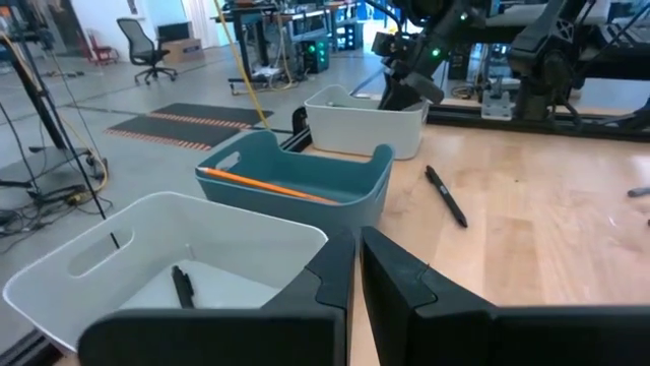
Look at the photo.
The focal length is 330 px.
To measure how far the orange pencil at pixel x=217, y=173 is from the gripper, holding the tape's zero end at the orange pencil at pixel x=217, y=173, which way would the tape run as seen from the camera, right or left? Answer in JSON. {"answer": "right"}
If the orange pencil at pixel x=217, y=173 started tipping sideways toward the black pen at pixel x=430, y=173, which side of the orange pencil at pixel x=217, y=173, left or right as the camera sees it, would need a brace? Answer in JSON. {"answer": "right"}
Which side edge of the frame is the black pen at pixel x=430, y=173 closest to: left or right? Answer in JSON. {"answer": "right"}
